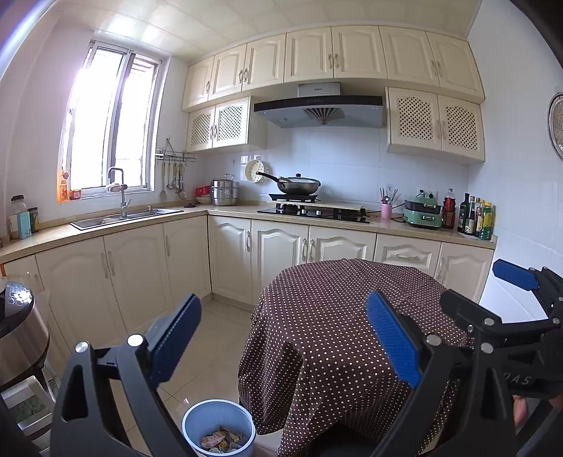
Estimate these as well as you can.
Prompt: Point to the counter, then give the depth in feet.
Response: [140, 225], 3.5 ft

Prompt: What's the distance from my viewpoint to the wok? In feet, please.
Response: Estimated at 5.0 ft.

